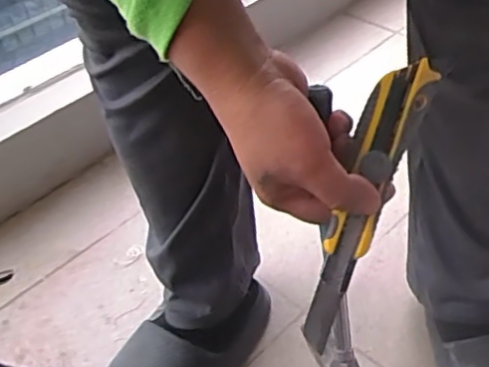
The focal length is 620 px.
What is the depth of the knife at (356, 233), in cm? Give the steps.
Edges: (426, 57), (308, 344)
True size parallel to the image plane ≈ 20.8 cm
Size in the image = sqrt((426 - 308)^2 + (344 - 57)^2) = 310 px
Distance from the camera = focal length * true size / size in the image = 620 * 20.8 / 310 = 41.6 cm
